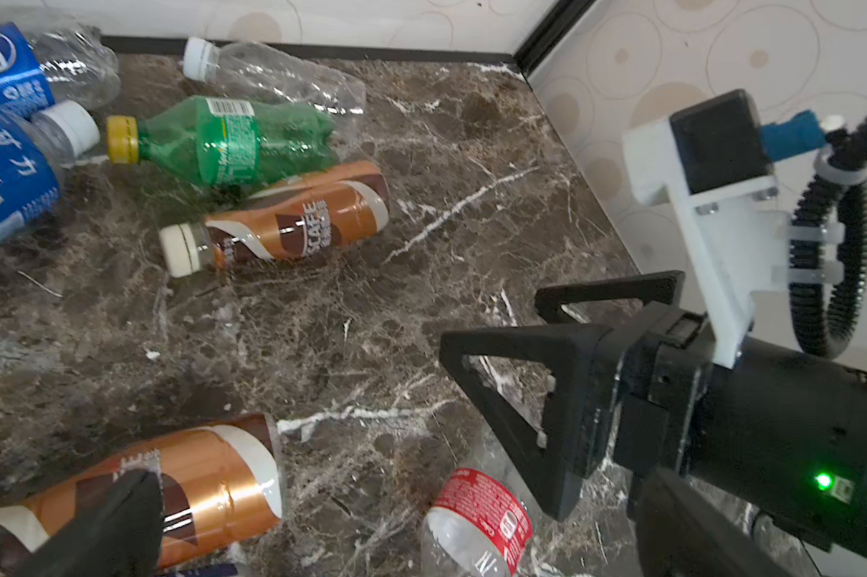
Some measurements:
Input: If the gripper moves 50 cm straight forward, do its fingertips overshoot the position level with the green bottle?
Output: Yes
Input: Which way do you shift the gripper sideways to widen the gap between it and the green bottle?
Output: right
